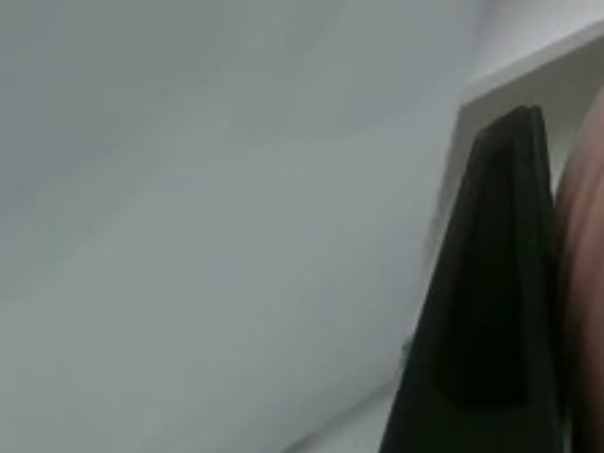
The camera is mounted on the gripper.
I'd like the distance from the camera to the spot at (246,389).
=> Looking through the camera, the spot at (246,389) is about 509 mm away.
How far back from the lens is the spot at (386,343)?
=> Measured from the camera, the spot at (386,343) is 593 mm away.
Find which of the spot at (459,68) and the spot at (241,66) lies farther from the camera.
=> Checking the spot at (459,68) against the spot at (241,66), the farther from the camera turns out to be the spot at (459,68).
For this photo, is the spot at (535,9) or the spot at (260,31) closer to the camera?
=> Depth-wise, of the spot at (535,9) and the spot at (260,31), the nearer is the spot at (260,31).
